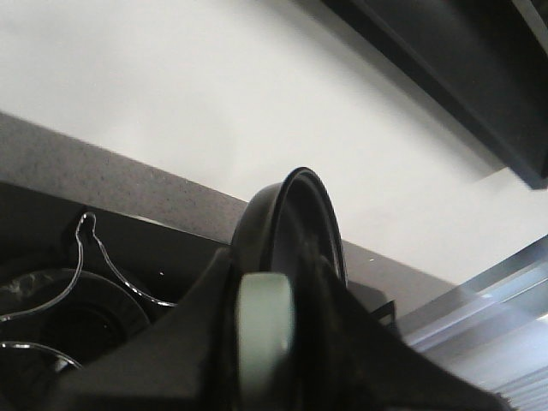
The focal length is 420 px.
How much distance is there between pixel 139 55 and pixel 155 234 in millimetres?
202

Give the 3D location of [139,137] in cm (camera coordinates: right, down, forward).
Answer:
(-16.8, -6.1, 52.3)

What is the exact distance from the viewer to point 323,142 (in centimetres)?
60.2

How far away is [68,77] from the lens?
44.5 cm

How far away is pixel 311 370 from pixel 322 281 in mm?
21

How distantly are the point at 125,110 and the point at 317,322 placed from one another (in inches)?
17.93

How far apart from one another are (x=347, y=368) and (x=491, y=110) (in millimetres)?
545

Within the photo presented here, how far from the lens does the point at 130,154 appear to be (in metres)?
0.541

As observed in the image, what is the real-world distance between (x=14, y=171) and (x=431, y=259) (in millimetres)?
830

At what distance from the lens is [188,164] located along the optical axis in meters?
0.578

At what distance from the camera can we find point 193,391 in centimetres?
5.5

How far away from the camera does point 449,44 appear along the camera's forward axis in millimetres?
448

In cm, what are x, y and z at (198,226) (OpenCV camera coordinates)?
(-10.2, 5.3, 55.9)

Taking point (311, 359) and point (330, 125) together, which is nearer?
point (311, 359)

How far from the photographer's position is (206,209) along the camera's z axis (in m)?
0.594

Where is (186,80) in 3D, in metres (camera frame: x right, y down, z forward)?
(-0.101, -0.120, 0.479)

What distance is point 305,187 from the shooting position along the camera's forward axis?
251 millimetres

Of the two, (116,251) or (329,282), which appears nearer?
(329,282)

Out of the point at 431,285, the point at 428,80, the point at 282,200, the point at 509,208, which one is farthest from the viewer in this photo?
the point at 431,285

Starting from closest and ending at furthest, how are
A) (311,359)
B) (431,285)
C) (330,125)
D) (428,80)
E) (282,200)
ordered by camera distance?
(311,359)
(282,200)
(428,80)
(330,125)
(431,285)

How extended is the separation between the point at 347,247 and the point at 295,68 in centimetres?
41.1

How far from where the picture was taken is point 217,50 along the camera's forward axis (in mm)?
459

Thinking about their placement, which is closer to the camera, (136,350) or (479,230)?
(136,350)
